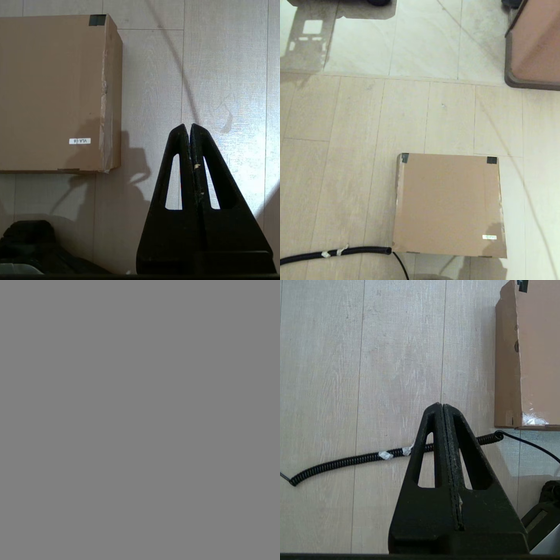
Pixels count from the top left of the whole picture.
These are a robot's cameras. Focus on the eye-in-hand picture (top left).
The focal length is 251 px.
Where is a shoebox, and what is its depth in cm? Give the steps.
Position in the image: (20, 93)
Edge pixels: (22, 173), (23, 17)
Size in pixels = sqrt((23 - 22)^2 + (173 - 17)^2) = 156 px
Real size: about 30.7 cm
Distance = focal length * real size / size in pixels = 251 * 30.7 / 156 = 49.4 cm
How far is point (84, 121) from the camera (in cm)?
46.7
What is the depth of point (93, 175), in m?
0.606
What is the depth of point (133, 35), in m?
0.607
